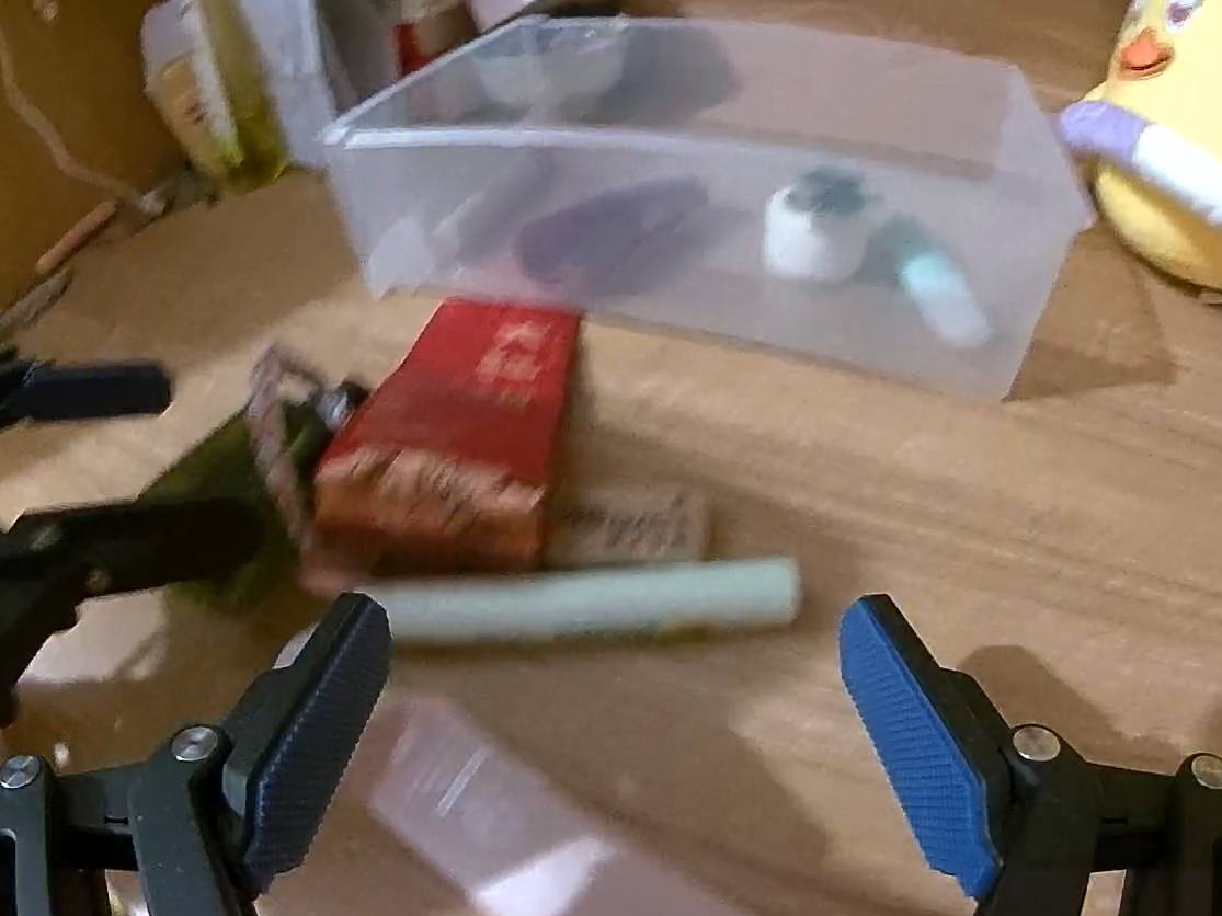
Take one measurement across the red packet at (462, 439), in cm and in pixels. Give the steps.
True span ≈ 5.5 cm
Endpoints: (349, 421), (556, 454)
Span in pixels = √((556 − 349)² + (454 − 421)²) = 210 px
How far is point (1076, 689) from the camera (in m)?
0.130
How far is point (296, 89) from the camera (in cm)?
34.4
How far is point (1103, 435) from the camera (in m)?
0.183
